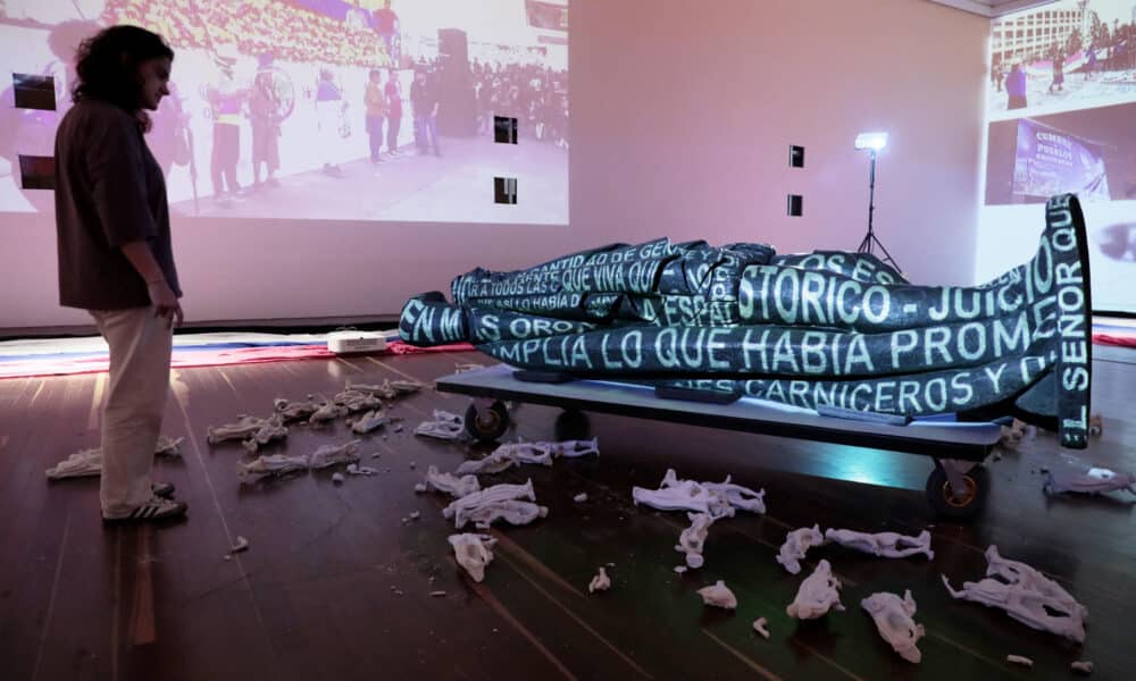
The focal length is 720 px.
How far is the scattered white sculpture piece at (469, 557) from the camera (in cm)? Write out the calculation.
Edges: (474, 532), (474, 582)
Actual size ~ 8.6 cm
Size in the image = 582 - 532 = 50 px
Depth = focal length * actual size / size in the image = 720 * 8.6 / 50 = 123.8 cm
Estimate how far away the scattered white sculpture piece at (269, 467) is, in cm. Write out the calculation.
Edges: (238, 475), (307, 456)
Actual size ~ 17.2 cm
Size in the image = sqrt((307 - 238)**2 + (475 - 456)**2) = 72 px
Depth = focal length * actual size / size in the image = 720 * 17.2 / 72 = 172.0 cm
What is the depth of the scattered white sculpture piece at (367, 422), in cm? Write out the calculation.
Edges: (352, 431), (386, 414)
Actual size ~ 11.6 cm
Size in the image = sqrt((386 - 352)**2 + (431 - 414)**2) = 38 px
Depth = focal length * actual size / size in the image = 720 * 11.6 / 38 = 219.8 cm
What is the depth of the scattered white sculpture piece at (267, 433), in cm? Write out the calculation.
Edges: (243, 445), (286, 425)
Actual size ~ 13.4 cm
Size in the image = sqrt((286 - 243)**2 + (445 - 425)**2) = 47 px
Depth = focal length * actual size / size in the image = 720 * 13.4 / 47 = 205.3 cm
